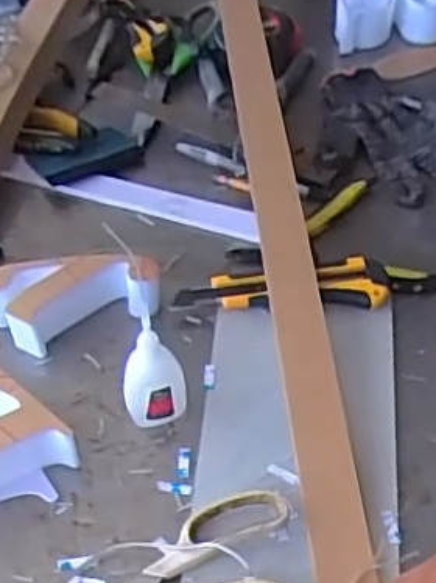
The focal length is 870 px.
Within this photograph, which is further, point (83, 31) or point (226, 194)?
point (83, 31)

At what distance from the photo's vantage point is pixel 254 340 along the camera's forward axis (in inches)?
27.18

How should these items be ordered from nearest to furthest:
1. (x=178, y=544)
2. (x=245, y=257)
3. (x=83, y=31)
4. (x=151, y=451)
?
(x=178, y=544), (x=151, y=451), (x=245, y=257), (x=83, y=31)

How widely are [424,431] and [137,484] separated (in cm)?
21.0

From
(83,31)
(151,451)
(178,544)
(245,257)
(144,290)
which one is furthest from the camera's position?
(83,31)

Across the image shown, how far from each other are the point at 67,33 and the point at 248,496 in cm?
58.0

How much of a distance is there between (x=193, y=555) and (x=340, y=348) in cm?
21.3

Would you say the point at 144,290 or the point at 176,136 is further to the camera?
the point at 176,136

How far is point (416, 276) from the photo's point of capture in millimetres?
732

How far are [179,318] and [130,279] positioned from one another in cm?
5.4

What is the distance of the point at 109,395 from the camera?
66.4 centimetres

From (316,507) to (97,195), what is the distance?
1.232 feet

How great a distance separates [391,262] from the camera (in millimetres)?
741

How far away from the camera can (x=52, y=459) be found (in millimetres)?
599

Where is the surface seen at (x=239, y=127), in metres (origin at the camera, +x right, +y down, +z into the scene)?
(0.018, -0.147, 0.840)

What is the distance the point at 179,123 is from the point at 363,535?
1.500 feet

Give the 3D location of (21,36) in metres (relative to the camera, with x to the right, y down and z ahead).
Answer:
(-0.192, -0.242, 0.890)

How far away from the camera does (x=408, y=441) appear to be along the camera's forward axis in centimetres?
62.3

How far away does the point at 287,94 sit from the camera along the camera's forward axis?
0.892 meters

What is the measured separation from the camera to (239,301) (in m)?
0.706

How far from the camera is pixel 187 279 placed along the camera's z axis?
74.5 centimetres

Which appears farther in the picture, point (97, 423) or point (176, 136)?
point (176, 136)

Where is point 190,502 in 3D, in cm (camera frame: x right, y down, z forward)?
(-1.8, 14.3, 57.9)
